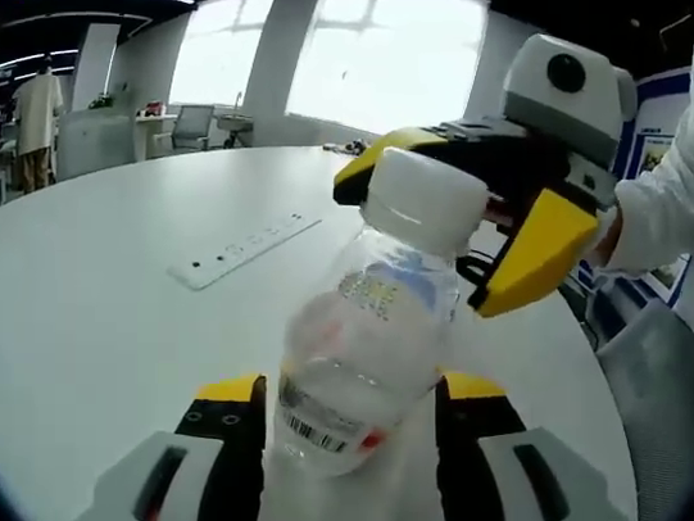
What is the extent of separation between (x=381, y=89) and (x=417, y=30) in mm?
740

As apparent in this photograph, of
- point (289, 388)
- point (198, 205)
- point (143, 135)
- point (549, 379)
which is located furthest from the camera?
point (143, 135)

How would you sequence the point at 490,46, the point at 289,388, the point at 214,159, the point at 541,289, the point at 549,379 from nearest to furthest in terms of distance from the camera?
1. the point at 541,289
2. the point at 289,388
3. the point at 549,379
4. the point at 214,159
5. the point at 490,46

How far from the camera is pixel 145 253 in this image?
0.267 metres

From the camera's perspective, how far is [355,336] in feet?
0.228

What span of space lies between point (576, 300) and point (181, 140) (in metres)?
3.713

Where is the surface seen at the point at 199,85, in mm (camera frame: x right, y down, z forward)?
(-2081, -2442, 2782)

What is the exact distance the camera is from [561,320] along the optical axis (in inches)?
15.17

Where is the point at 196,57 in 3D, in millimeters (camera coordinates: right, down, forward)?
(-2182, -2917, 2609)

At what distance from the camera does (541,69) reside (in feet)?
0.287

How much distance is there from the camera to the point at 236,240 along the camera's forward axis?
0.352m

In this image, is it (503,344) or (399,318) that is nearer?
(399,318)

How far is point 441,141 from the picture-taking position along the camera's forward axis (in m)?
0.106

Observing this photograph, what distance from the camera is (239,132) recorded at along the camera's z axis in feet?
8.367

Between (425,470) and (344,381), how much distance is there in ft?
0.468

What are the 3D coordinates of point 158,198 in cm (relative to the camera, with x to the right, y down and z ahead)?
(-35.4, -11.5, 40.7)

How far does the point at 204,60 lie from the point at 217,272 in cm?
407.9

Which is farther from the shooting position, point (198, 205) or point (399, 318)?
point (198, 205)

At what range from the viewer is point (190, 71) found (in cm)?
273.1

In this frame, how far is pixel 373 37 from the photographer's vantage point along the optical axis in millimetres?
1936

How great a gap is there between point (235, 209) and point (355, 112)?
2311 millimetres

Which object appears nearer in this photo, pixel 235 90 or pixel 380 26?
pixel 380 26

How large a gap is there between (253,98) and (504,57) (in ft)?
8.770
